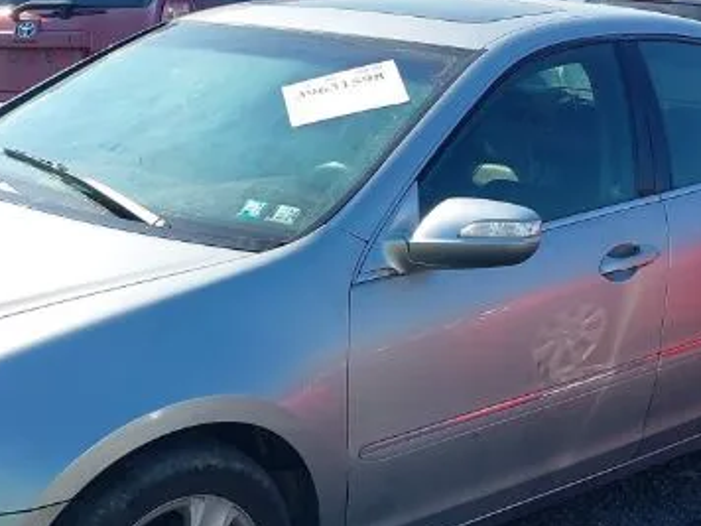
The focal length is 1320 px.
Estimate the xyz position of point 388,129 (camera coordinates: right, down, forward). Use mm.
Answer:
(92, -331, 3339)

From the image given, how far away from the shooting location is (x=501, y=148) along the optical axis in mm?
3508

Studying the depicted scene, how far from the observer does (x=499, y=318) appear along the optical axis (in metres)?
3.30

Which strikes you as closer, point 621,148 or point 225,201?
point 225,201

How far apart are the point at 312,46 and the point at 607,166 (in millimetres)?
892

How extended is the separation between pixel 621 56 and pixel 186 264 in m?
1.72

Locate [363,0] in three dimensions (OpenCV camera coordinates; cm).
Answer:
(3, -81, 419)

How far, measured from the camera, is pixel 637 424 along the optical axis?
388 cm

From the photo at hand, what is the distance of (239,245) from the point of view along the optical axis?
9.87ft

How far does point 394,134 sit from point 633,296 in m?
0.87

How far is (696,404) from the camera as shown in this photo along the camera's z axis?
411 cm

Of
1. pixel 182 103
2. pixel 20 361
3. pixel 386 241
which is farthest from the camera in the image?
pixel 182 103

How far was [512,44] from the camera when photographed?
3.65 m

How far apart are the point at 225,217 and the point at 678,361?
1527mm

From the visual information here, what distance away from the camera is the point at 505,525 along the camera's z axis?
3774 millimetres

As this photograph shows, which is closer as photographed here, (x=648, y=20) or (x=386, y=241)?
(x=386, y=241)

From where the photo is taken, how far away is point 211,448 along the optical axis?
2734 millimetres

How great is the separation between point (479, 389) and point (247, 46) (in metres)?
1.26

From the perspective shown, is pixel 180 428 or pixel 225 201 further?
pixel 225 201

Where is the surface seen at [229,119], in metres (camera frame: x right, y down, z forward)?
(-0.32, -0.38, 3.53)

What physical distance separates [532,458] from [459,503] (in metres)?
0.28

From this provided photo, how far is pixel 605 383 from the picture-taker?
368 cm

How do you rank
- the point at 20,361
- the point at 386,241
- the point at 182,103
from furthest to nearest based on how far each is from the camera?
1. the point at 182,103
2. the point at 386,241
3. the point at 20,361
